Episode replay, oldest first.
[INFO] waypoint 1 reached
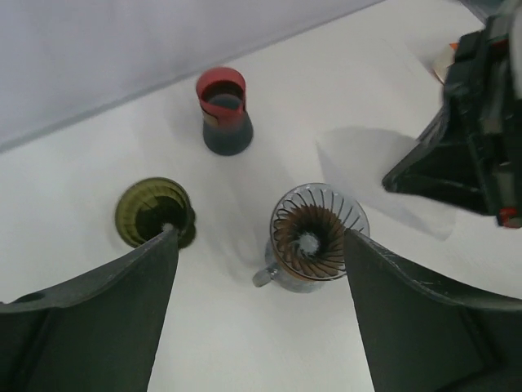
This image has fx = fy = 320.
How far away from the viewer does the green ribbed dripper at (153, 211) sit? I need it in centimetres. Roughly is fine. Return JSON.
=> {"estimate_cm": 49}
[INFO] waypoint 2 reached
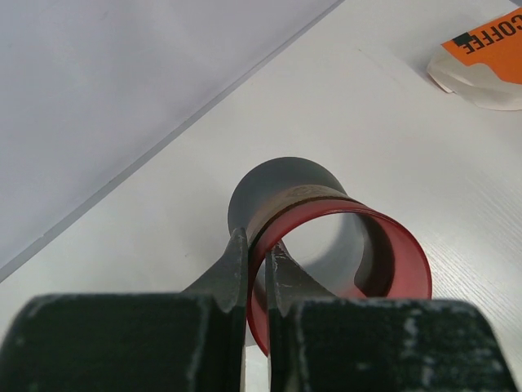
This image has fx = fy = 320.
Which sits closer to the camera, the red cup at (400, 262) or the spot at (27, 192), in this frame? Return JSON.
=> {"estimate": "red cup at (400, 262)"}
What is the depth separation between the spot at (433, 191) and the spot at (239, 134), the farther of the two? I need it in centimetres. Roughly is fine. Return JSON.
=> {"estimate_cm": 8}
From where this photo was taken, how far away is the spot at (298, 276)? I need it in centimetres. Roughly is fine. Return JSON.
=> {"estimate_cm": 9}
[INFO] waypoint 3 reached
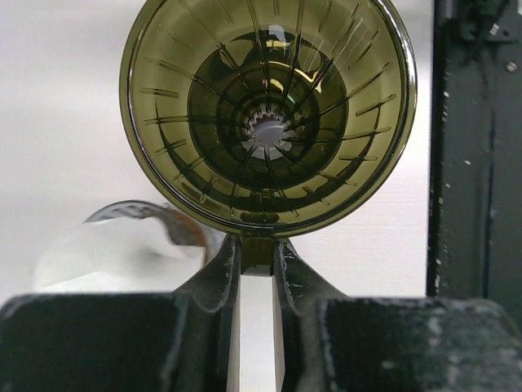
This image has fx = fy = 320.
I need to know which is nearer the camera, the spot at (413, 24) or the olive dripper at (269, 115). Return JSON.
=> {"estimate": "olive dripper at (269, 115)"}
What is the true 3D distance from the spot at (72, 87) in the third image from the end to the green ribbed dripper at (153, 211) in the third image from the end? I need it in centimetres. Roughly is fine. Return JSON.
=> {"estimate_cm": 27}
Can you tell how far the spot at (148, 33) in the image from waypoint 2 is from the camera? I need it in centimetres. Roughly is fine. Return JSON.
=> {"estimate_cm": 39}
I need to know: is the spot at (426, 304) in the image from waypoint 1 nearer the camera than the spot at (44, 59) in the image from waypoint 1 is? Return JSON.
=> {"estimate": true}
